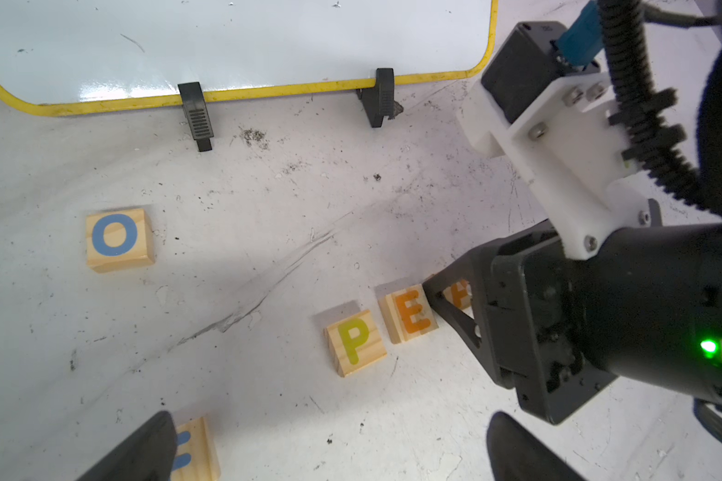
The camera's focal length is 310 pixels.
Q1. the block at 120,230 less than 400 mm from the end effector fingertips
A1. yes

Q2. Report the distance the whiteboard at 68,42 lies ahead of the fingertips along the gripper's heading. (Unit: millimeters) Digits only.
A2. 146

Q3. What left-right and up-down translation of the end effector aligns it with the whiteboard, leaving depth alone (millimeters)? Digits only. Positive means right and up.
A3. [-152, 110]

